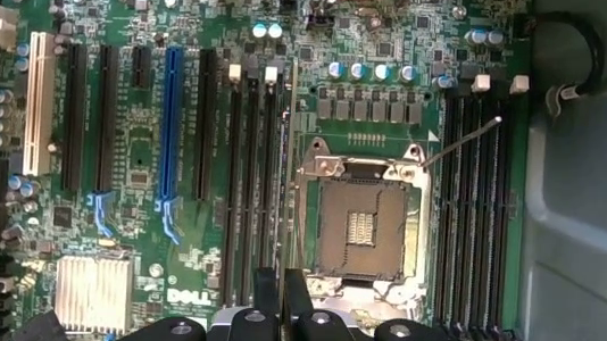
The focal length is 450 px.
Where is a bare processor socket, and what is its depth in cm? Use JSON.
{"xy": [362, 226], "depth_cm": 26.3}
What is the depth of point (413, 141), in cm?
26.2
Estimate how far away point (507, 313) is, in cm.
25.5
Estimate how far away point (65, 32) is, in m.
0.279
